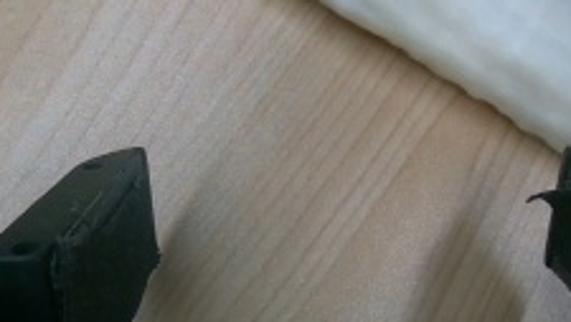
Operator: Could you estimate how far the spot at pixel (470, 150) is from the camera?
Robot: 11.7 cm
Operator: Tell me the distance from the camera to the spot at pixel (427, 62).
Robot: 12.4 cm
Operator: Give me the range from the camera to the spot at pixel (19, 181).
Robot: 11.2 cm
Operator: Report the depth value at the spot at pixel (31, 24).
Robot: 12.5 cm
Operator: I want the one farther from the camera, the spot at pixel (569, 300) or the spot at pixel (333, 24).
Robot: the spot at pixel (333, 24)
Operator: Depth of the spot at pixel (303, 125) from the viewer?
Robot: 11.8 cm
Operator: Measure the straight-line distance from the spot at pixel (333, 24) to the spot at pixel (303, 125).
Robot: 2.6 cm
